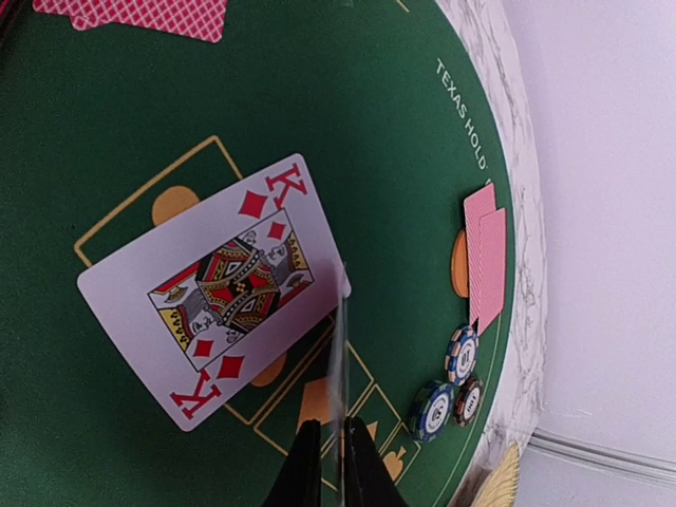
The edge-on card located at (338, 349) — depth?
0.148 m.
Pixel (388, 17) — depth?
0.161 m.
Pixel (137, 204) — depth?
0.093 m.
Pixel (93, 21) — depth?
0.075 m.
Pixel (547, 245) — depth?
0.413 m.
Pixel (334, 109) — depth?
0.141 m.
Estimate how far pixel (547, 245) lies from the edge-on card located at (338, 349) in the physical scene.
0.386 m.
